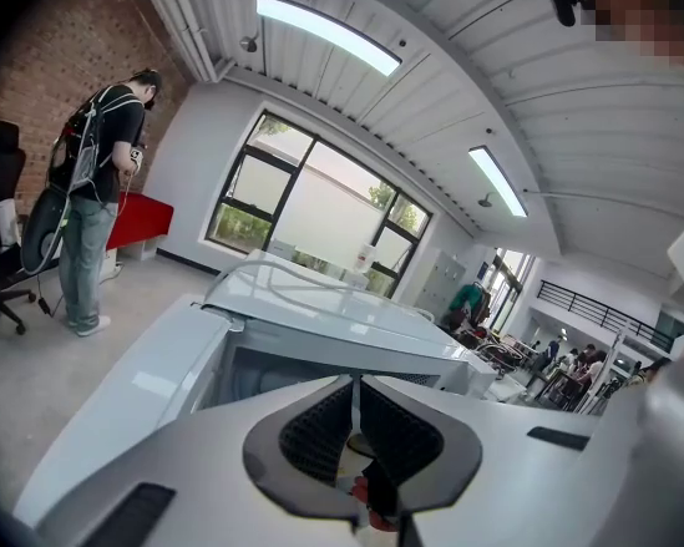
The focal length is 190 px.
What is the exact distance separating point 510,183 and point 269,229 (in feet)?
10.639

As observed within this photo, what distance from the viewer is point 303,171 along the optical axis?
2821 millimetres

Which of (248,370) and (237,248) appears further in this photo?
(237,248)

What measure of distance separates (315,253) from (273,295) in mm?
3101

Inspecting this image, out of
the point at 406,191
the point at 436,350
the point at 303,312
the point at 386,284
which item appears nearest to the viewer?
the point at 303,312

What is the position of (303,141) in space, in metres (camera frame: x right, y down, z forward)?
(-0.640, -2.119, 2.700)

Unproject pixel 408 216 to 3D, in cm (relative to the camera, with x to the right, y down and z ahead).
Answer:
(128.5, -114.5, 351.7)

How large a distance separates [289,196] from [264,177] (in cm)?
48.6

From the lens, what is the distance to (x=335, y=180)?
2.997 m

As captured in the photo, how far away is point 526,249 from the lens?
8.399 feet

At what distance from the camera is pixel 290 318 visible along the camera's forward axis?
16.1 centimetres

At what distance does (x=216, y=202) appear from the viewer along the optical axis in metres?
2.465

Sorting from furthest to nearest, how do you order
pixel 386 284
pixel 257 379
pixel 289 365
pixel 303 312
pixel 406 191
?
pixel 386 284
pixel 406 191
pixel 289 365
pixel 257 379
pixel 303 312

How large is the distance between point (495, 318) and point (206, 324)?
22.945 ft

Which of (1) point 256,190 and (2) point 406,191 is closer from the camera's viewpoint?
(1) point 256,190

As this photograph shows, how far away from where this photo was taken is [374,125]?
7.620 feet

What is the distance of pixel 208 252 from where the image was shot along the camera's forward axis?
8.207 ft

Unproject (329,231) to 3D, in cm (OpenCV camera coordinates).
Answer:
(-21.6, -72.6, 320.0)

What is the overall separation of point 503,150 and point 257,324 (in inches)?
104.58

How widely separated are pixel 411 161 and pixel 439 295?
2.476m

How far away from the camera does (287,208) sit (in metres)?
2.909

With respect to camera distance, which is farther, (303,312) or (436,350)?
(436,350)

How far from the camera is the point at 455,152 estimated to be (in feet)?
6.585
